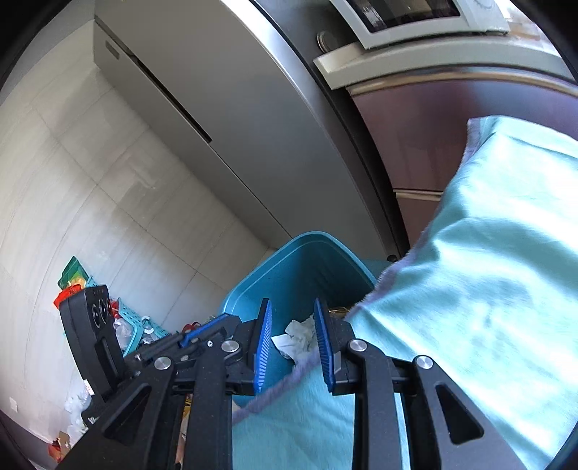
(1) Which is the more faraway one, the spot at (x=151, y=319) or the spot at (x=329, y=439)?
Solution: the spot at (x=151, y=319)
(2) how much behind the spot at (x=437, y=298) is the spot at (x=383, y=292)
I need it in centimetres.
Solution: ~3.7 cm
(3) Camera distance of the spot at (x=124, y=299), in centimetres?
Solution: ~100.2 cm
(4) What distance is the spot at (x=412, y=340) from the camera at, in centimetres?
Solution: ~10.2 cm
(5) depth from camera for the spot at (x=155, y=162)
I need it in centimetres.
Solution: ~98.9 cm
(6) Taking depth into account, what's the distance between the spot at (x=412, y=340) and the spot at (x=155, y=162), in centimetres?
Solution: ~131.7 cm
